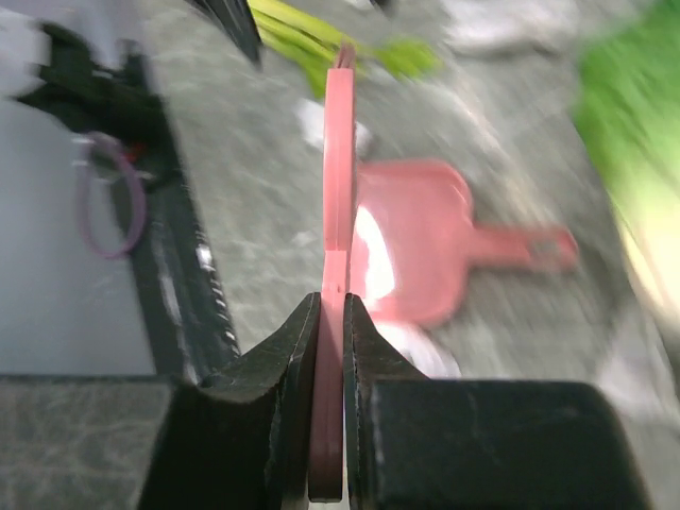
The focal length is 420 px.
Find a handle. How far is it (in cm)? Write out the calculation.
Position in the image: (548, 249)
Endpoints: (470, 249), (577, 249)
Size in the image = 577 - 470 = 107 px
Physical size: about 7.8 cm
Distance from the camera = focal length * physical size / size in the image = 420 * 7.8 / 107 = 30.6 cm
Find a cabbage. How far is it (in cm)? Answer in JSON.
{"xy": [627, 116], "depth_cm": 19.8}
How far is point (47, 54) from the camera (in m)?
0.41
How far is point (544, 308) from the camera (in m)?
0.34
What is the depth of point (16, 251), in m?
0.63
